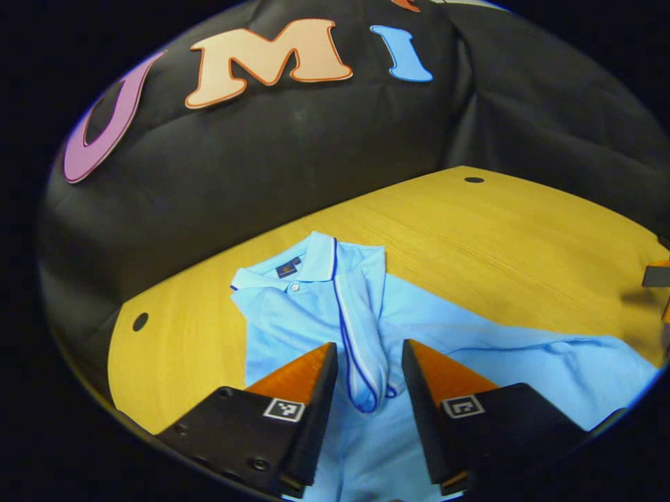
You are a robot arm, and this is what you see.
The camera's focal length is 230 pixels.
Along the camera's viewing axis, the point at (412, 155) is 47.7 centimetres out.
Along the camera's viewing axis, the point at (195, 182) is 32.8 centimetres out.
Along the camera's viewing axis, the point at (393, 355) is 15.7 centimetres out.
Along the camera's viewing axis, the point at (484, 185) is 41.7 centimetres out.
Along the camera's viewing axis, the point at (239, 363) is 18.5 centimetres out.
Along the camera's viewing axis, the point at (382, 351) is 15.3 centimetres out.
